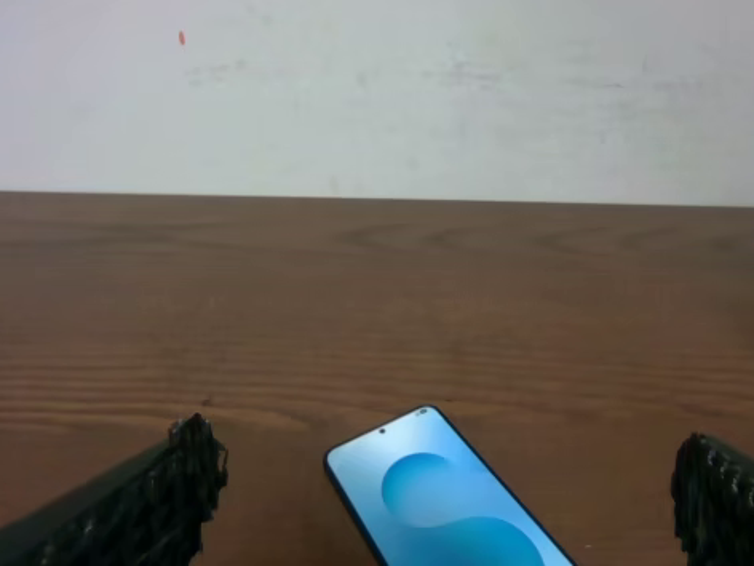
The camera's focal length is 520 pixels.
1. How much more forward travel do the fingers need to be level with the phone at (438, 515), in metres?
Roughly 0.111 m.
